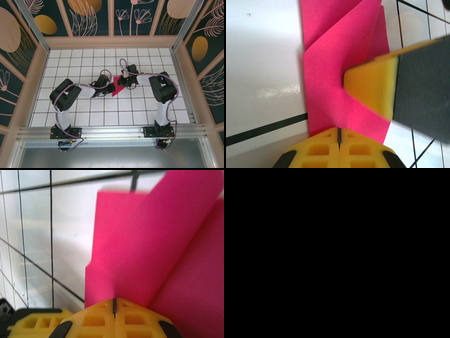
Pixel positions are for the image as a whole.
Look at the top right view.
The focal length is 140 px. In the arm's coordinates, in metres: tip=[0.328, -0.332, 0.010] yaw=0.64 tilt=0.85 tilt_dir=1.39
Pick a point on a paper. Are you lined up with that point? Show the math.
Paper: pixel (330, 70)
Going straight down, the gripper lands at: (335, 133)
Gap right in the picture ≈ -0.006 m
Gap up in the picture ≈ 0.043 m
Picture right, in the arm's axes = (cos(yaw), sin(yaw)) = (cos(0.64), sin(0.64)) = (0.802, 0.597)
Picture up, in the arm's axes = (-sin(yaw), cos(yaw)) = (-0.597, 0.802)
Move = gap right · picture right + gap up · picture up = -0.006 · (0.802, 0.597) + 0.043 · (-0.597, 0.802) = (-0.030, 0.031) m
Goal = tip + move = (0.328, -0.332) + (-0.030, 0.031) = (0.298, -0.301) m
Distance to move = √((-0.030)² + 0.031²) = 0.043 m
Lined up (within 0.02 m)? 0.043 ≥ 0.02, so no
